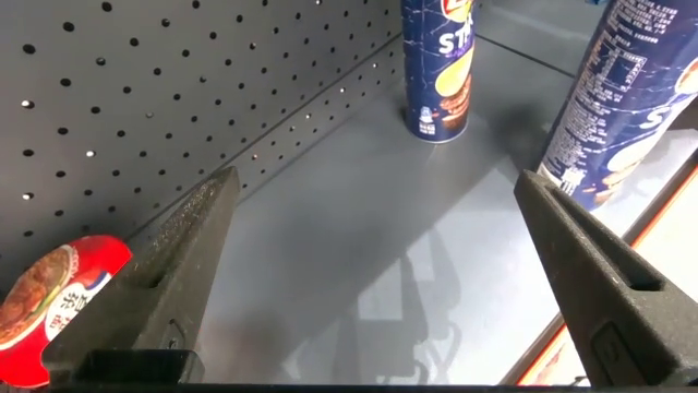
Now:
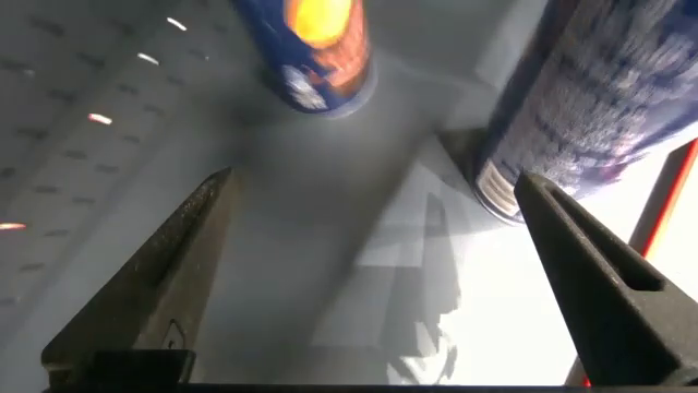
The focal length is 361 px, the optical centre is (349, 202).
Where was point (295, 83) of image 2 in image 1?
[424, 118]
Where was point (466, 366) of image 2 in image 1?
[497, 289]
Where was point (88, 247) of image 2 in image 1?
[275, 186]
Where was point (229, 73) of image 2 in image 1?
[376, 109]
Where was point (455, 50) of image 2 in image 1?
[520, 118]
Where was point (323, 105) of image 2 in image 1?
[433, 131]
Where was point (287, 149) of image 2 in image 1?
[405, 154]
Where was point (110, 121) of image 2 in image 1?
[311, 118]
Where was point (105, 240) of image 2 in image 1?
[286, 184]
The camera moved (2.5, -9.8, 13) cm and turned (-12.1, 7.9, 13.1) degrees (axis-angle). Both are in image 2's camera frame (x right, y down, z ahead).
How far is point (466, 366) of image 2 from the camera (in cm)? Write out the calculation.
Same point in image 1: (497, 289)
Lens distortion: small
Without the rotation = (497, 289) rotated by (12.1, -7.9, -13.1) degrees = (446, 182)
Disparity in y = 182 − 366 = -184 px
Pixels from centre = 182 − 202 = -20 px
Depth = (focal length × move down − pixels from centre × move ahead) ÷ disparity = (361 × (-9.8) − (-20) × 13) ÷ (-184) = (-3537.8 − (-260)) ÷ (-184) = -3277.8 ÷ (-184) = 17.8 cm
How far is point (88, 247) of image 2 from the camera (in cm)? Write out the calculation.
Same point in image 1: (275, 186)
Lens distortion: small
Without the rotation = (275, 186) rotated by (12.1, -7.9, -13.1) degrees = (208, 131)
Disparity in x = 208 − 88 = 120 px
Pixels from centre = 208 − 349 = -141 px
Depth = (focal length × move right − pixels from centre × move ahead) ÷ disparity = (361 × 2.5 − (-141) × 13) ÷ 120 = (902.5 − (-1833)) ÷ 120 = 2735.5 ÷ 120 = 22.8 cm
